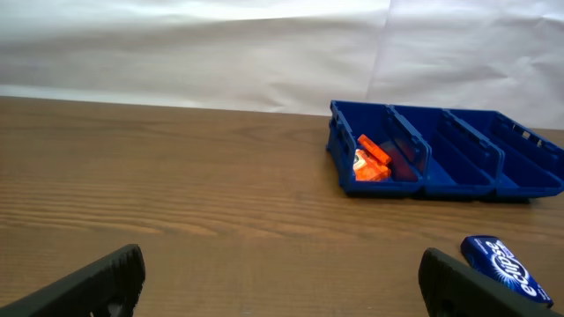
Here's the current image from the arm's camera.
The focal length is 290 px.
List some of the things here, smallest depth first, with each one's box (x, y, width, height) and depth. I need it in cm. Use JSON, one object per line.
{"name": "blue gum pack", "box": [461, 235, 92, 72], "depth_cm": 28.6}
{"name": "blue plastic bin", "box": [327, 101, 102, 94], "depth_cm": 38.9}
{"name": "blue plastic bin", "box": [450, 109, 114, 88], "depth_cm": 40.5}
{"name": "orange snack package", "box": [353, 150, 28, 31], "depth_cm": 40.5}
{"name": "blue plastic bin", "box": [391, 106, 111, 90], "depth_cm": 42.7}
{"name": "orange snack package", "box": [358, 135, 33, 31], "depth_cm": 44.4}

